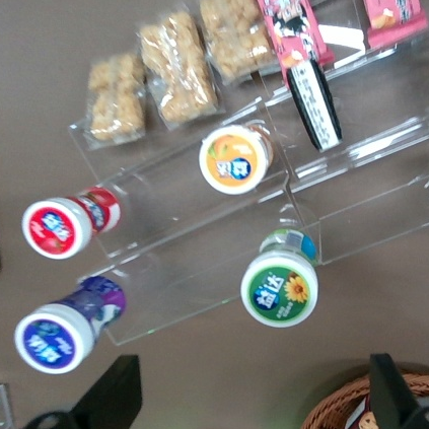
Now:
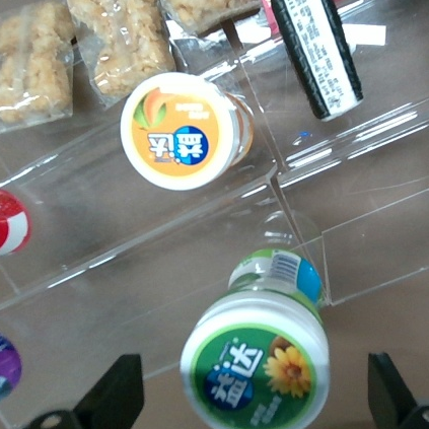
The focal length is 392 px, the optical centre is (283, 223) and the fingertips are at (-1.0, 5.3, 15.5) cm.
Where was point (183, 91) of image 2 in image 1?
[236, 138]
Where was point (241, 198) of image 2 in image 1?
[267, 198]
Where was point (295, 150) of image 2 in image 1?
[300, 163]
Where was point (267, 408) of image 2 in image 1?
[285, 308]
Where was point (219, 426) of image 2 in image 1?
[261, 318]
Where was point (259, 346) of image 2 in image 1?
[282, 276]
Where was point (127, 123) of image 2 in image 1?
[203, 155]
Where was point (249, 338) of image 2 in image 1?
[277, 272]
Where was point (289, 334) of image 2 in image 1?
[297, 270]
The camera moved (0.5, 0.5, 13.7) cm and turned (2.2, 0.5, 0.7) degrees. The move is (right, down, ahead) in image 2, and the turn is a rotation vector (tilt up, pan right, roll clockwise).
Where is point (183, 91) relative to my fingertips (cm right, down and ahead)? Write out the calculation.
Match in image 1: (236, 138)
Lens distortion: small
With the camera's turn undone = (236, 138) rotated by (-2.2, -0.5, -0.7) degrees = (232, 154)
Disparity in y = 154 - 91 = 63 px
Pixels from centre = 154 - 223 = -69 px
Depth = (focal length × move down - pixels from centre × move ahead) / disparity = (392 × 0.5 - (-69) × 13.7) / 63 = (196 - (-945.3)) / 63 = 1141.3 / 63 = 18.1 cm
Right of the camera = (x - centre x) × depth / focal length = (183 - 283) × 18.1 / 392 = -4.6 cm
Down from the camera = (y - centre y) × depth / focal length = (91 - 223) × 18.1 / 392 = -6.1 cm
Offset = (right, down, depth) - fingertips = (-4.6, -6.1, 18.1) - (-1.0, 5.3, 15.5) = (-3.6, -11.4, 2.6) cm
Is that point where the fingertips would close? no
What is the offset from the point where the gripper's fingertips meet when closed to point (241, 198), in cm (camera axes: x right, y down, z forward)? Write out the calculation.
Match in image 1: (267, 198)
Lens distortion: small
With the camera's turn undone = (267, 198) rotated by (-2.2, -0.5, -0.7) degrees = (263, 213)
Disparity in x = 263 - 241 = 22 px
Pixels from centre = 263 - 283 = -20 px
Depth = (focal length × move right - pixels from centre × move ahead) / disparity = (392 × 0.5 - (-20) × 13.7) / 22 = (196 - (-274)) / 22 = 470 / 22 = 21.4 cm
Right of the camera = (x - centre x) × depth / focal length = (241 - 283) × 21.4 / 392 = -2.3 cm
Down from the camera = (y - centre y) × depth / focal length = (198 - 223) × 21.4 / 392 = -1.4 cm
Offset = (right, down, depth) - fingertips = (-2.3, -1.4, 21.4) - (-1.0, 5.3, 15.5) = (-1.3, -6.7, 5.9) cm
Is that point where the fingertips would close? no
